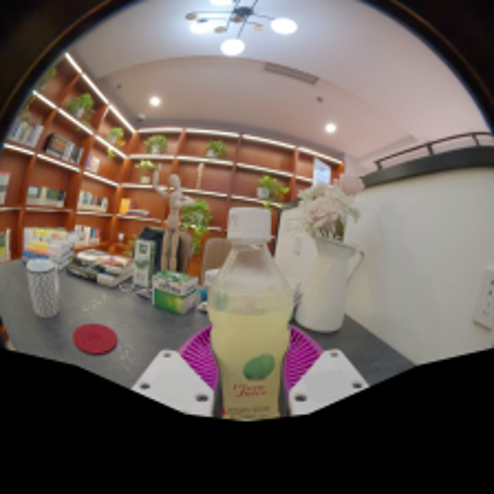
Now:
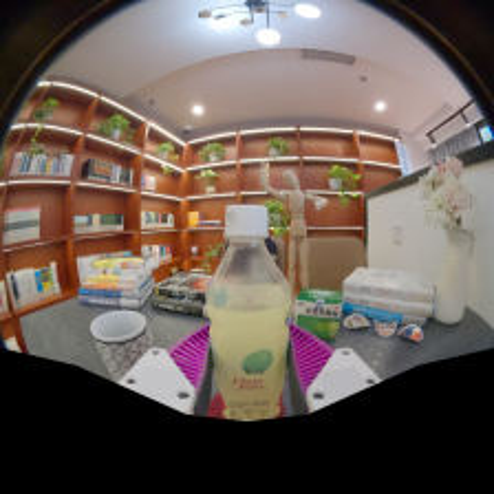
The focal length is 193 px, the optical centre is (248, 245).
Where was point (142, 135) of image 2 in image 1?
[99, 117]
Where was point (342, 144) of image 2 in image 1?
[281, 157]
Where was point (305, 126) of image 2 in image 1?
[248, 135]
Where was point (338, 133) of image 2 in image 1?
[279, 146]
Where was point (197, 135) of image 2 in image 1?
[147, 125]
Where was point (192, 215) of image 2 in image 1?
[124, 202]
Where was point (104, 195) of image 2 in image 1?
[55, 170]
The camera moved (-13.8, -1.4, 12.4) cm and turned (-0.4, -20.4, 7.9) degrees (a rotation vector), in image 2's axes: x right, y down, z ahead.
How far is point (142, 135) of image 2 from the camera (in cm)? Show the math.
Same point in image 1: (99, 117)
Lens distortion: too large to triangulate
Depth by eye ≈ 168.6 cm
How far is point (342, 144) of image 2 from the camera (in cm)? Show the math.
Same point in image 1: (281, 157)
Lens distortion: too large to triangulate
Depth by eye ≈ 214.2 cm
